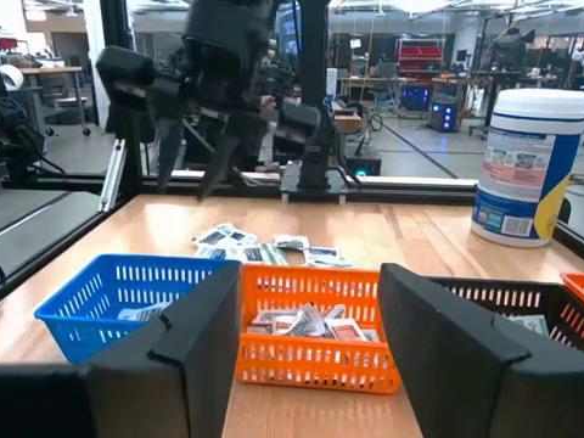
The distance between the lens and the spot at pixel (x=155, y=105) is 30.5 cm.
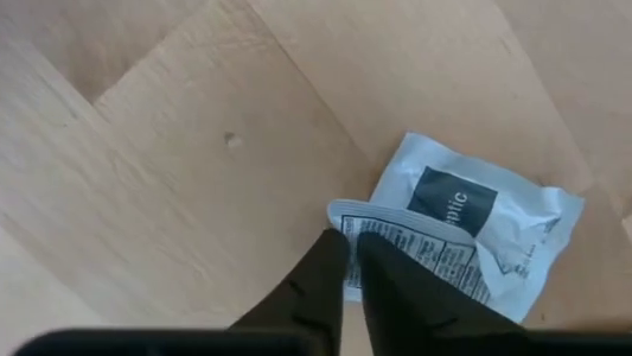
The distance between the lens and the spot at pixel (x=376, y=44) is 9.5 cm.
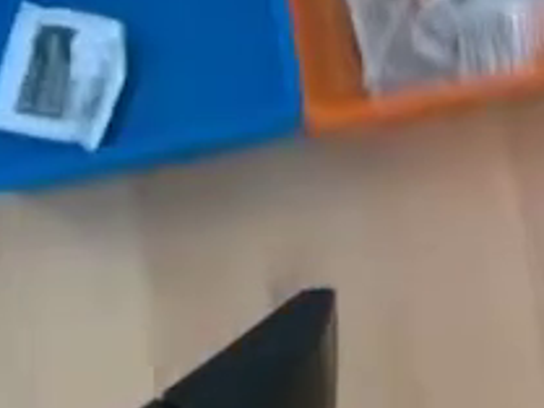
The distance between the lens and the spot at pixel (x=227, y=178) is 32.4 cm.
